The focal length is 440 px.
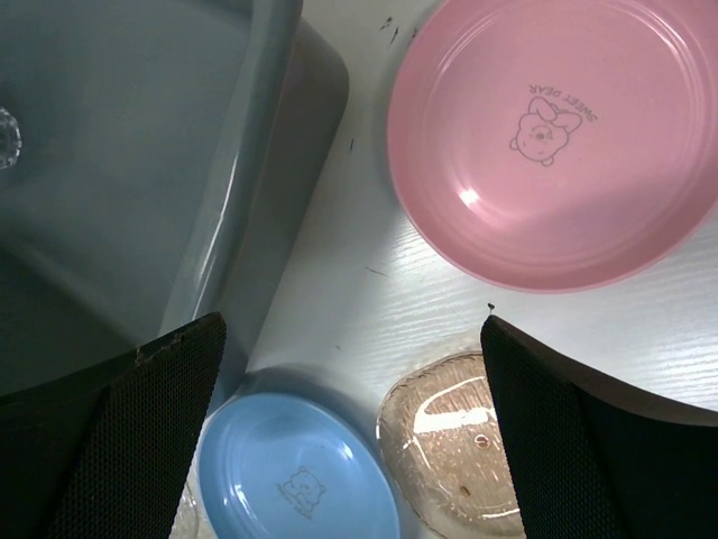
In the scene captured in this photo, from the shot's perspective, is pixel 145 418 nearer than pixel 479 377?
Yes

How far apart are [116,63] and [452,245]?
13.85 inches

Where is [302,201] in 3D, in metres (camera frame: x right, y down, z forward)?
(-0.050, -0.048, 0.328)

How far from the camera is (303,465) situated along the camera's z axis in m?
0.385

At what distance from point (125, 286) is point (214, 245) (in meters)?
0.281

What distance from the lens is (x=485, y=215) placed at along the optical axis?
0.972 ft

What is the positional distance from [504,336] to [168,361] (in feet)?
0.291

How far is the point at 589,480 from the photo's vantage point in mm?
76

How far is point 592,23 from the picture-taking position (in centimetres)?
25.7

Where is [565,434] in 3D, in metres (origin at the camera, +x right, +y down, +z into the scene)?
(0.038, 0.032, 0.084)

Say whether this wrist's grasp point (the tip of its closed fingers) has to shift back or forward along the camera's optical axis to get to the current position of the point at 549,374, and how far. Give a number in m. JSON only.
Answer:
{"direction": "back", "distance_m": 0.056}

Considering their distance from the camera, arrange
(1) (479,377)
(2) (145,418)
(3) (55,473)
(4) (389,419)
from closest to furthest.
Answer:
1. (3) (55,473)
2. (2) (145,418)
3. (1) (479,377)
4. (4) (389,419)

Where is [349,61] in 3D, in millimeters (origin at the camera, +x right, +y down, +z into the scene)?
(-14, -150, 320)

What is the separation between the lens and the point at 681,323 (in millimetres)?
264

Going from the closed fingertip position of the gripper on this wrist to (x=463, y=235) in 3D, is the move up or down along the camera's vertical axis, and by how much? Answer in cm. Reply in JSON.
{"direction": "up", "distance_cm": 4.0}

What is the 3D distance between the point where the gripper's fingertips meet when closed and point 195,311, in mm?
109

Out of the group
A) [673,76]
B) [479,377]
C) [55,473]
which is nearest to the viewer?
[55,473]

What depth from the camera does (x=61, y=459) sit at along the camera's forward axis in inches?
2.79

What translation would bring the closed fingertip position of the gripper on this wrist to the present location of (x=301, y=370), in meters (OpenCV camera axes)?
(-0.052, 0.069, 0.224)

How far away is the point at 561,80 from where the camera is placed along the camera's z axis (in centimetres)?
26.8

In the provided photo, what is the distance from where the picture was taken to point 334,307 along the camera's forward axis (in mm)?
352

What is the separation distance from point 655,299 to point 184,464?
27.3 centimetres

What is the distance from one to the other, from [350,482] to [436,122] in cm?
29.4

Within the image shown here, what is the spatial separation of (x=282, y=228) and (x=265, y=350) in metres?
0.127

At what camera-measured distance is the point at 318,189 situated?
343mm

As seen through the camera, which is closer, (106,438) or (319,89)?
(106,438)

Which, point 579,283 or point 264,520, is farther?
point 264,520
